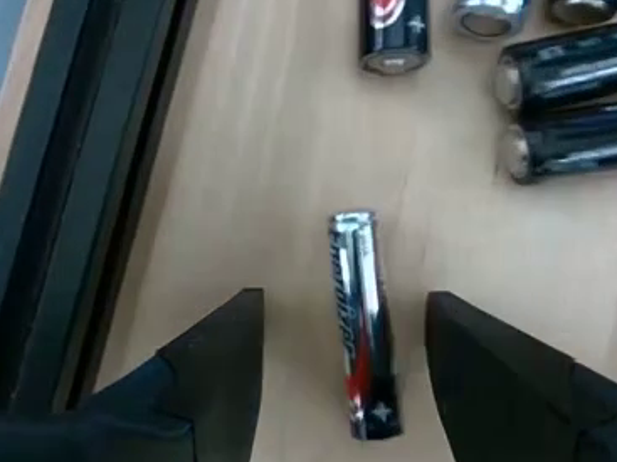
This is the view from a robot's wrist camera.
The depth of the surface at (111, 49) is 98 millimetres.
The distance between the lens and the surface at (449, 5) is 111 millimetres.
A straight line from the surface at (543, 99) to the surface at (449, 5) would be 28 millimetres long.
Seen from the camera, the surface at (59, 254) lies at a depth of 96 millimetres.
The surface at (380, 178) sits 109 millimetres from the camera.
